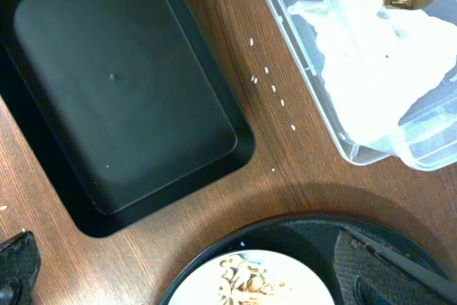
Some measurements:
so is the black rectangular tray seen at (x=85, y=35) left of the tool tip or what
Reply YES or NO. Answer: YES
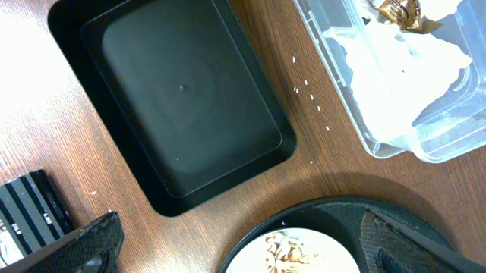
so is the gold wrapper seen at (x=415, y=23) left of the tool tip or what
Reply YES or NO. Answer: NO
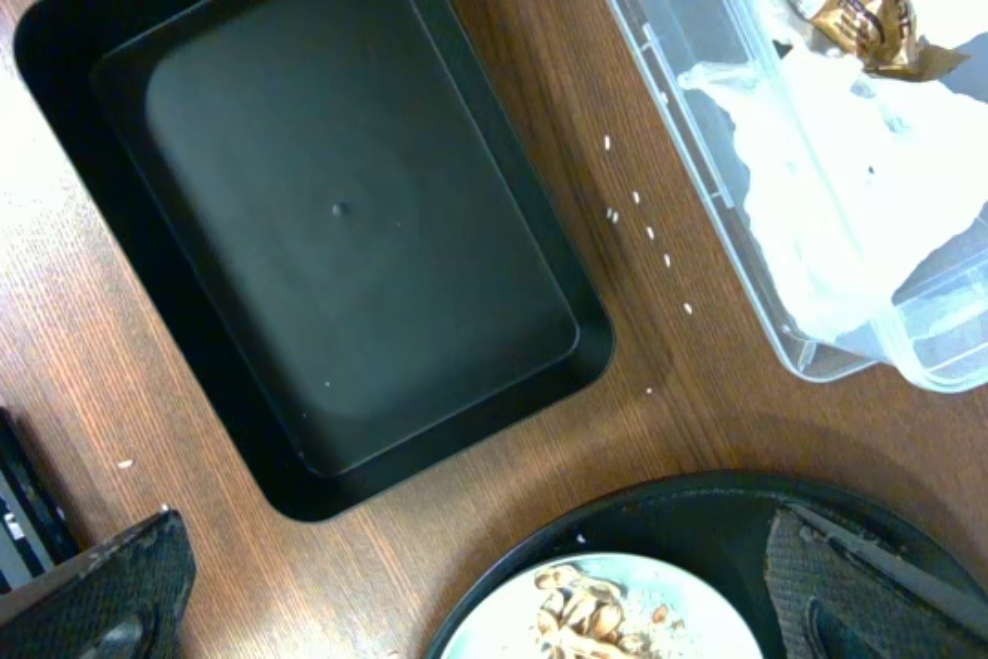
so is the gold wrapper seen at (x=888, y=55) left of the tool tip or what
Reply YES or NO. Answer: NO
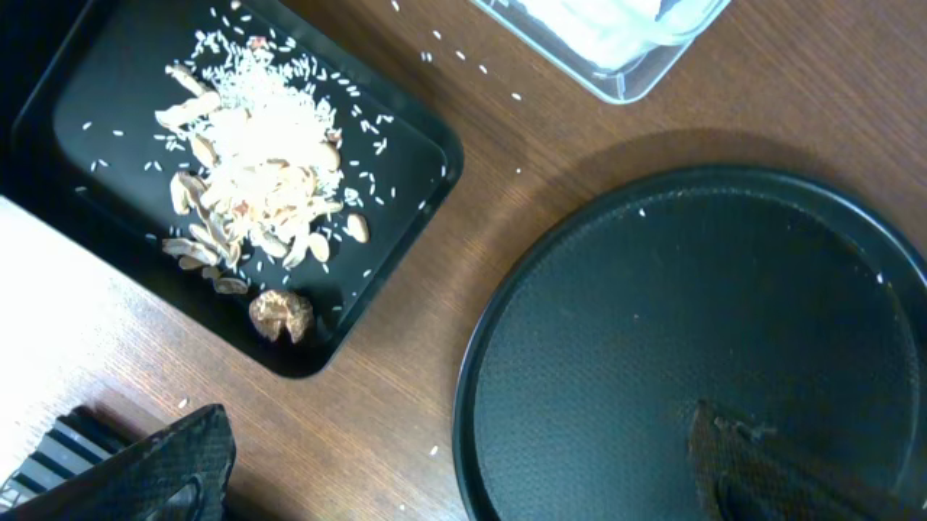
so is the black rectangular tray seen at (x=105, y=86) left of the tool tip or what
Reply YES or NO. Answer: YES
